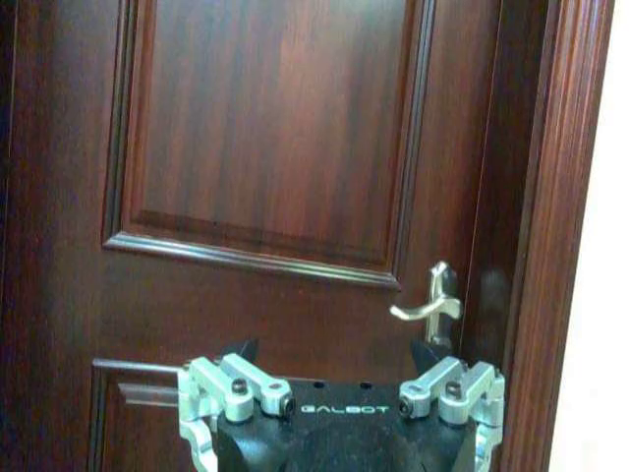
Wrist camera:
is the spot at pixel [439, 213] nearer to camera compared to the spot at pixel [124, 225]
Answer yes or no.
No.

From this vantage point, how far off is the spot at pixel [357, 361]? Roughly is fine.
52 centimeters.

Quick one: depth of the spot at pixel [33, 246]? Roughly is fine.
44 centimeters.

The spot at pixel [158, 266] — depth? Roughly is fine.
47 centimeters.

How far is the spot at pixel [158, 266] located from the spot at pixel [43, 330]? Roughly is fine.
17 centimeters.

